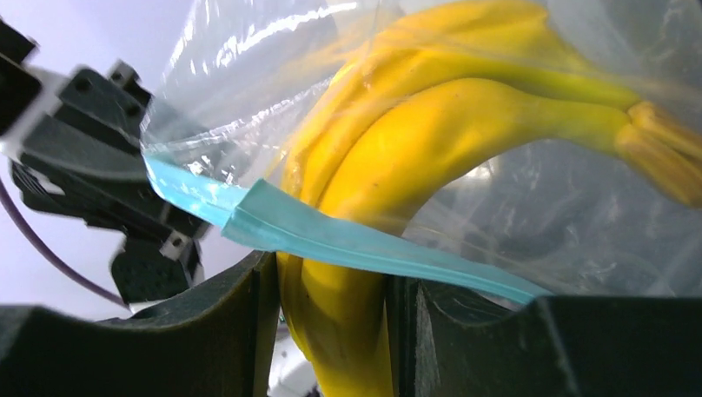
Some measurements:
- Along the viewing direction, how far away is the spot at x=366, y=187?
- approx. 10.6 centimeters
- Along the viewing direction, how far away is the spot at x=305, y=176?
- approx. 11.6 centimeters
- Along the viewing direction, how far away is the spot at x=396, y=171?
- approx. 10.5 centimeters
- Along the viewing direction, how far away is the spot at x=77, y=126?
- approx. 19.7 centimeters
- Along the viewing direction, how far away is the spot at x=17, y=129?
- approx. 19.7 centimeters
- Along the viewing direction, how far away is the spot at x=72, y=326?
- approx. 3.5 centimeters
